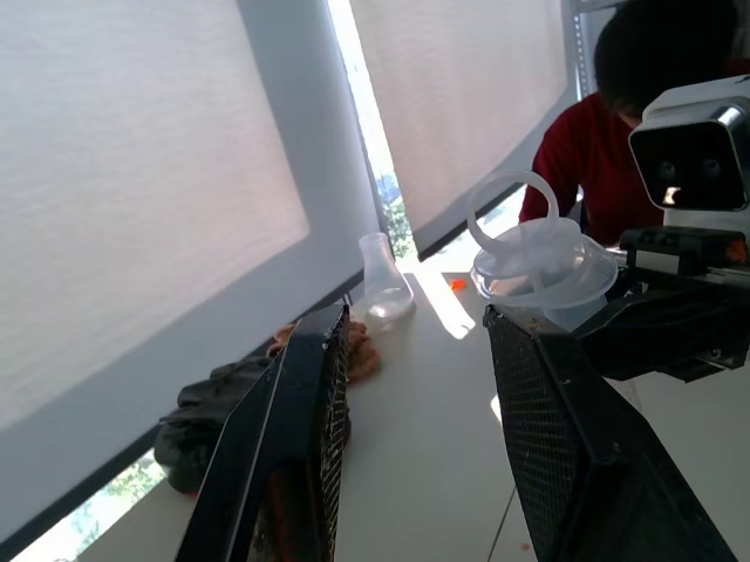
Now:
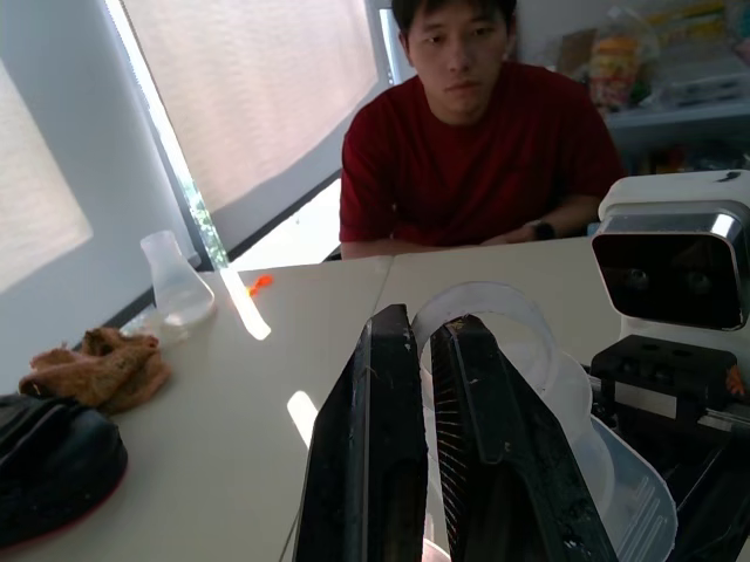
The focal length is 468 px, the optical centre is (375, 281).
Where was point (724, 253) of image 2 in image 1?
moved
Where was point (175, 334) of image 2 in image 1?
[379, 325]
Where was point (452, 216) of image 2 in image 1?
hidden
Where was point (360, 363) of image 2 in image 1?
on the gripper
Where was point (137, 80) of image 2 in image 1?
[355, 98]
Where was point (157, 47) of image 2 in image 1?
[373, 68]
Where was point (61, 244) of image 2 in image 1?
[287, 239]
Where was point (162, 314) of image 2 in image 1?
[368, 305]
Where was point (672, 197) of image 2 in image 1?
moved
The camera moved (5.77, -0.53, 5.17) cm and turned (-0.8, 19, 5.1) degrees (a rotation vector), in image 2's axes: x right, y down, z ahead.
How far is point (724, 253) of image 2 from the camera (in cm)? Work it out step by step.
Match in image 1: it moved, so can't triangulate
Depth by eye ≈ 13.3 cm
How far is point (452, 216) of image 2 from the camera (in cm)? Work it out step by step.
Match in image 1: hidden, so can't triangulate
Depth by eye ≈ 93.2 cm
